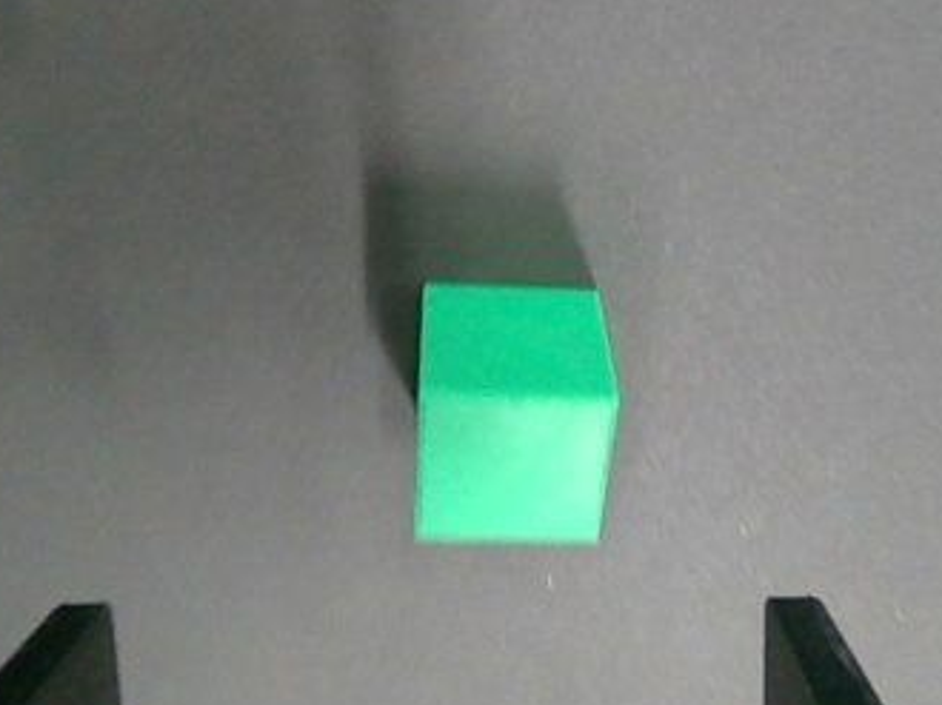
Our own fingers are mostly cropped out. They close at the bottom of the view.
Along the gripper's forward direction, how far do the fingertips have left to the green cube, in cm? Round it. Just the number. 3
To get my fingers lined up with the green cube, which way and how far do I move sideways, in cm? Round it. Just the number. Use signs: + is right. 1
